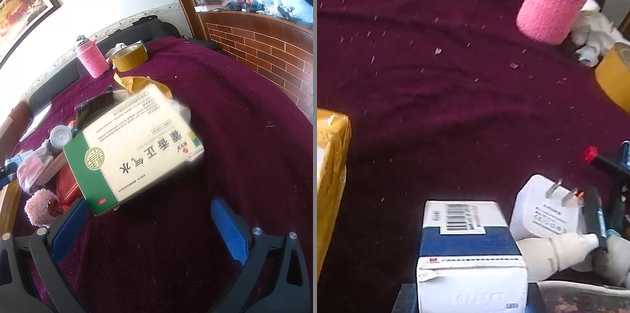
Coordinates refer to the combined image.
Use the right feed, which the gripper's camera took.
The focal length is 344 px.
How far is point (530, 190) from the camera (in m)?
0.214
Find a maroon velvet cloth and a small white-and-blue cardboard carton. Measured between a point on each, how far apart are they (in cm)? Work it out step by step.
Maroon velvet cloth: at (409, 76), depth ≈ 28.0 cm
Small white-and-blue cardboard carton: at (472, 278), depth ≈ 10.5 cm
Gap across the image ≈ 14.5 cm
Depth gap = 28.0 - 10.5 = 17.5 cm
Straight-line distance = sqrt(gap across the image^2 + depth gap^2) = sqrt(14.5^2 + 17.5^2) = 22.7 cm
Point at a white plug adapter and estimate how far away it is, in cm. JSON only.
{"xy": [540, 210], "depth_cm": 20.8}
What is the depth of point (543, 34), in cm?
41.8
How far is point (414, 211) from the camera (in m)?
0.202
